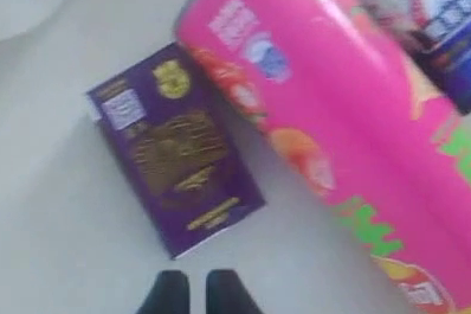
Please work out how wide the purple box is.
1.9 inches
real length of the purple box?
3.3 inches
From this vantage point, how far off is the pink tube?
9.2 inches
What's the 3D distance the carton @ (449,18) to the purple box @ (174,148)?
5.1 inches
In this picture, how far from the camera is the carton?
9.9 inches
